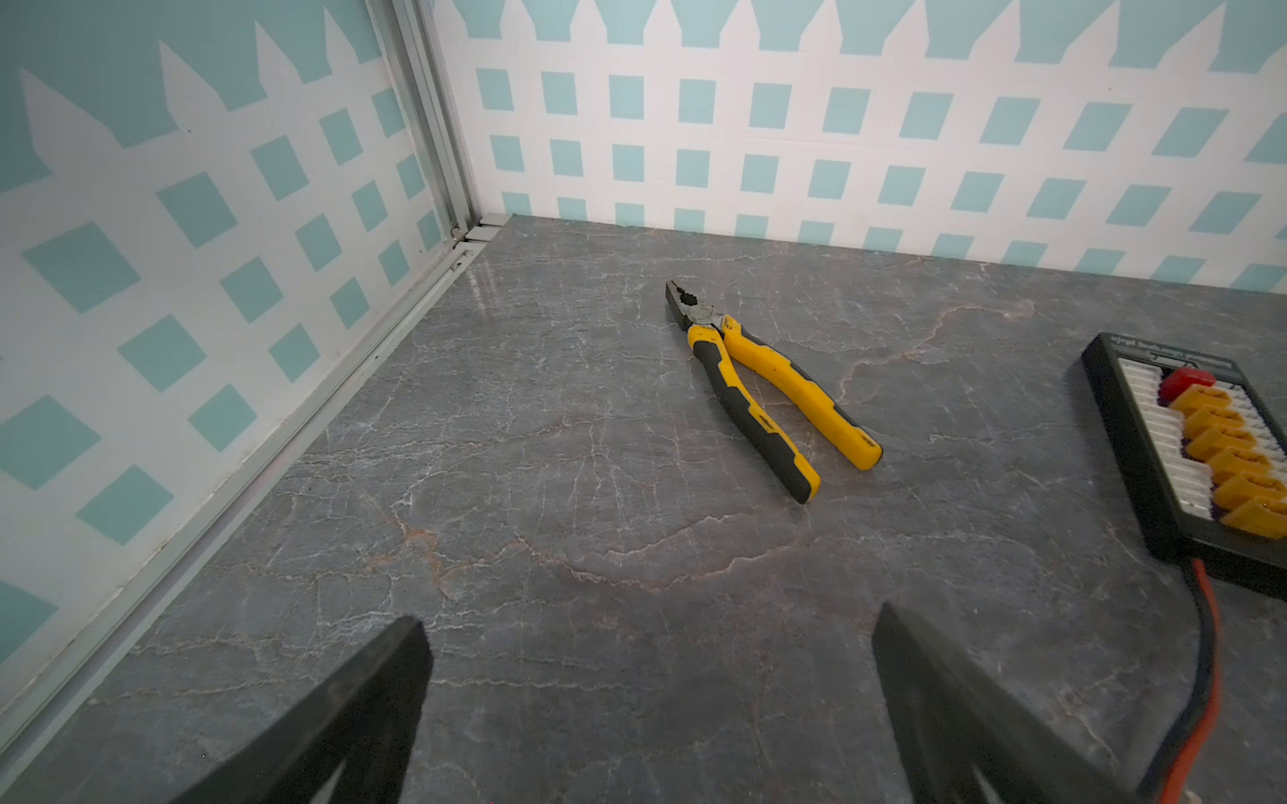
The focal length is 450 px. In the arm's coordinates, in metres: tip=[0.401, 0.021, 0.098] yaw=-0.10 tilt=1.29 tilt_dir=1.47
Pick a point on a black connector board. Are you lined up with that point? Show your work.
Black connector board: pixel (1123, 361)
Going straight down, the gripper lands at: (651, 747)
Error right in the picture: about 0.281 m
Error up in the picture: about 0.169 m
Picture right, in the arm's axes = (cos(yaw), sin(yaw)) = (cos(-0.10), sin(-0.10)) = (0.995, -0.100)
Picture up, in the arm's axes = (-sin(yaw), cos(yaw)) = (0.100, 0.995)
Move = error right * picture right + error up * picture up = 0.281 * (0.995, -0.100) + 0.169 * (0.100, 0.995) = (0.296, 0.140) m
Goal = tip + move = (0.401, 0.021) + (0.296, 0.140) = (0.697, 0.161) m
Length of the move = sqrt(0.296^2 + 0.140^2) = 0.327 m
Lined up (within 0.02 m)? 0.327 >= 0.02, so no
